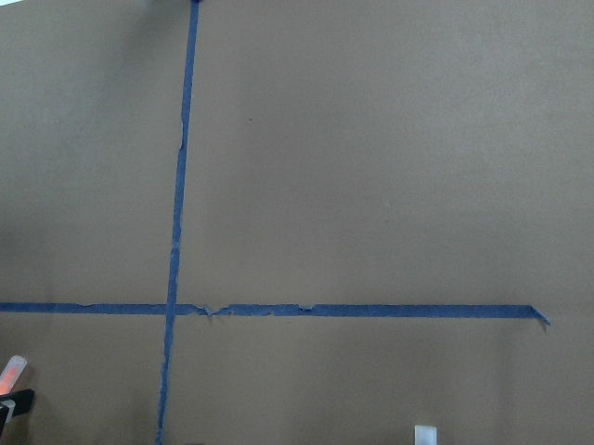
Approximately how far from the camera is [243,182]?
1.364 ft

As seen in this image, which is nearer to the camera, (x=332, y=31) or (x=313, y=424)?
(x=313, y=424)

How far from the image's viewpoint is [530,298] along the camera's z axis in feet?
1.064

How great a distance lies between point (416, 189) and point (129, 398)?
0.322m

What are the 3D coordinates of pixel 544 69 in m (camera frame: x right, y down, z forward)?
(0.207, -0.128, 0.360)

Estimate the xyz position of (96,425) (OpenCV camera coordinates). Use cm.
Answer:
(-18.8, 19.1, 40.0)

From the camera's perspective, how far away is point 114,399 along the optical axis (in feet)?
1.316

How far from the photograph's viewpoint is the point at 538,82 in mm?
359

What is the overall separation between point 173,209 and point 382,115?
0.224 meters

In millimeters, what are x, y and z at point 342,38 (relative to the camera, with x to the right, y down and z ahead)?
(44, -179, 421)

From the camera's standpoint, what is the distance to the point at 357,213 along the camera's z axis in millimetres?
377

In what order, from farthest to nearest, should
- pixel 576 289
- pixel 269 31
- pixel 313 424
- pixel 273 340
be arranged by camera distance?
pixel 269 31 > pixel 273 340 > pixel 313 424 > pixel 576 289

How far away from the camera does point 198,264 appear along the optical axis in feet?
1.341

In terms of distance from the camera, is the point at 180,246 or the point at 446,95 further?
the point at 180,246

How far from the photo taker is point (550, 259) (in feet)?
1.072

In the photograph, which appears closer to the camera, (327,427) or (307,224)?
(327,427)

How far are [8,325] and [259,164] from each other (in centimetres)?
32.1

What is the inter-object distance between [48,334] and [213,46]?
1.137 feet

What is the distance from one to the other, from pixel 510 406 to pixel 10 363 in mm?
461

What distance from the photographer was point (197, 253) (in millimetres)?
412

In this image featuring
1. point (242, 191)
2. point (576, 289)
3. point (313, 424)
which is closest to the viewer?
point (576, 289)

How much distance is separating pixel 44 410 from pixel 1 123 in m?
0.347

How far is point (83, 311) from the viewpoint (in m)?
0.433
